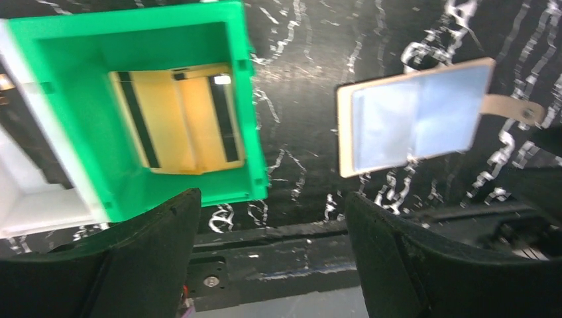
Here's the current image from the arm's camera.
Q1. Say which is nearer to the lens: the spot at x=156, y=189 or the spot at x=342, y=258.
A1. the spot at x=156, y=189

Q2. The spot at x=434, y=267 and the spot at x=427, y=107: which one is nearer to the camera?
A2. the spot at x=434, y=267

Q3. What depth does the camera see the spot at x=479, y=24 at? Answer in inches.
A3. 10.2 in

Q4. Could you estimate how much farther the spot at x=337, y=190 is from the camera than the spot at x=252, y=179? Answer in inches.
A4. 4.9 in

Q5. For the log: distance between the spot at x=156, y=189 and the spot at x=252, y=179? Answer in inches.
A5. 4.2 in

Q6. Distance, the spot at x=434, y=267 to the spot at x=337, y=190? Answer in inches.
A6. 10.9 in

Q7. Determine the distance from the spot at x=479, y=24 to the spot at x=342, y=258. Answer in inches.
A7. 12.8 in

